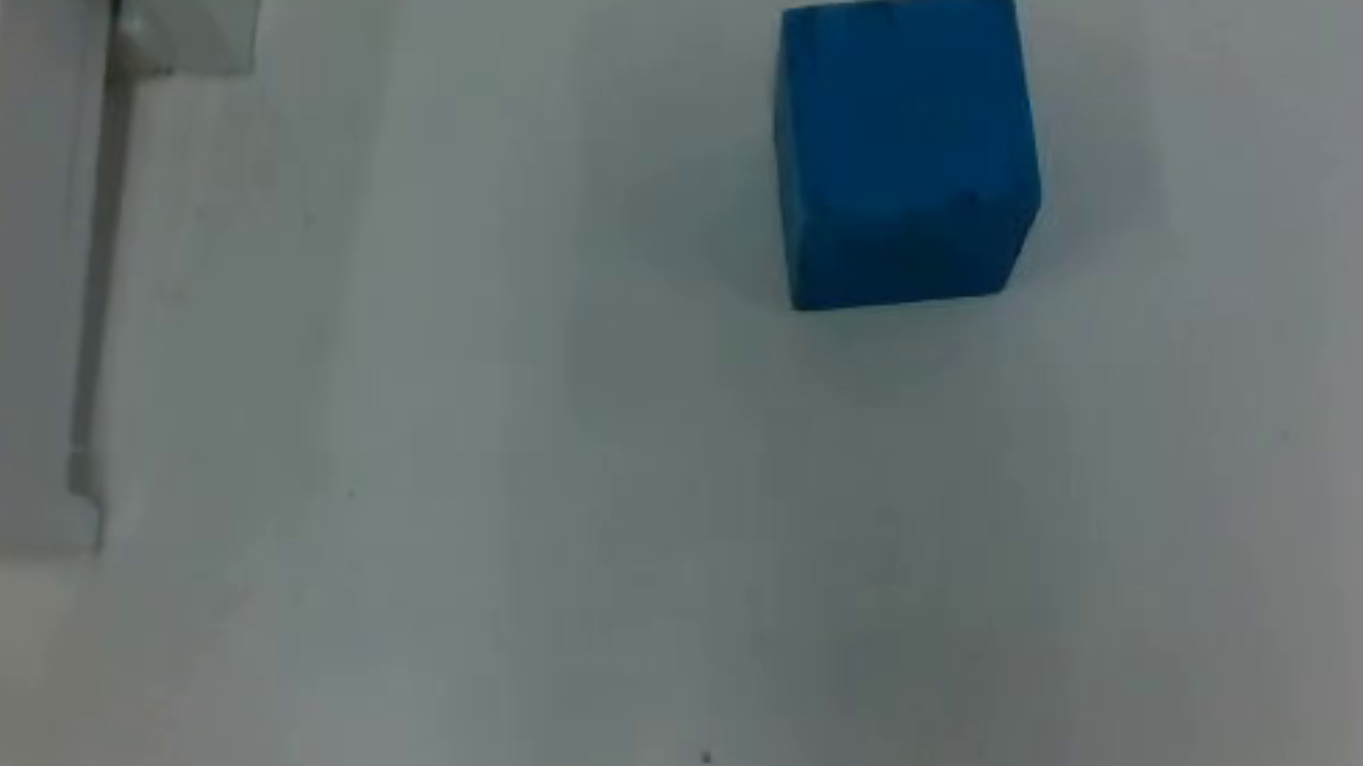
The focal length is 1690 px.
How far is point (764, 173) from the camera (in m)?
0.403
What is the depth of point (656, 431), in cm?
38.4
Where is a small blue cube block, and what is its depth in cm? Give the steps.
Location: (900, 98)
Endpoints: (893, 0), (920, 298)
Size in the image = √((920 − 893)² + (298 − 0)²) = 299 px
Physical size ≈ 6.5 cm
Depth = focal length × physical size / size in the image = 1690 × 6.5 / 299 = 36.7 cm
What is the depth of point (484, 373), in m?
0.391
